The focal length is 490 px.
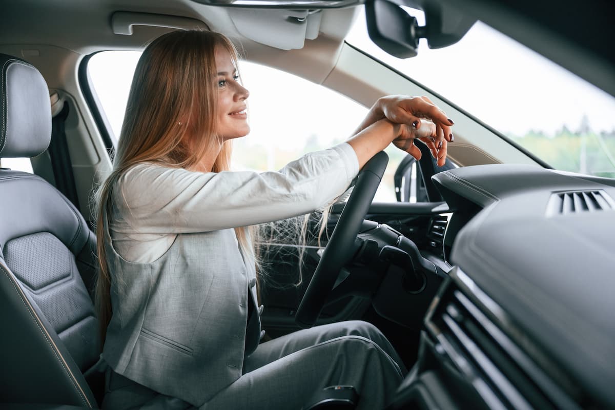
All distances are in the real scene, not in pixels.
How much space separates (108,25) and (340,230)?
136 cm

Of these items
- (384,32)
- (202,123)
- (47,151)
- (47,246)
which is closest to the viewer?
(384,32)

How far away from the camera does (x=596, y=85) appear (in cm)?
47

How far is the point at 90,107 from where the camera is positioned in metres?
2.31

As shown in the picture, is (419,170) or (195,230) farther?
(419,170)

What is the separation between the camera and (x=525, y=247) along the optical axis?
56 cm

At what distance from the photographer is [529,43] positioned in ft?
1.50

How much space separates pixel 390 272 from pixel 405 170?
0.86 metres

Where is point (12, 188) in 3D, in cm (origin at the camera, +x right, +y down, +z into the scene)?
(-76, -4, 127)

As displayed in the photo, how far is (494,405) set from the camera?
1.56 ft

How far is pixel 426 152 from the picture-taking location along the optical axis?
1.62 meters

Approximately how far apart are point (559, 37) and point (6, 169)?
140 centimetres

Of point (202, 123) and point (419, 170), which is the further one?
point (419, 170)

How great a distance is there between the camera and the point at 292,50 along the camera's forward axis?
5.82 feet

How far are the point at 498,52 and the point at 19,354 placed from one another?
42.6 inches

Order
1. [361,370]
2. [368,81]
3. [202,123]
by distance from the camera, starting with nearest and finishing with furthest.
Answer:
[361,370] → [202,123] → [368,81]

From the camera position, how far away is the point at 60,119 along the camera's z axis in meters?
2.24

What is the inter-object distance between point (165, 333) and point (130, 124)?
1.61 feet

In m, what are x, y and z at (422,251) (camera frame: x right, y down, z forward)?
(0.36, 0.15, 1.57)

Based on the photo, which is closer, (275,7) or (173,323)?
(173,323)

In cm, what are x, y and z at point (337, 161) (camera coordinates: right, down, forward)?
(6, -8, 96)

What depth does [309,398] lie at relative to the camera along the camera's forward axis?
936mm

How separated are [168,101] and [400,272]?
69cm
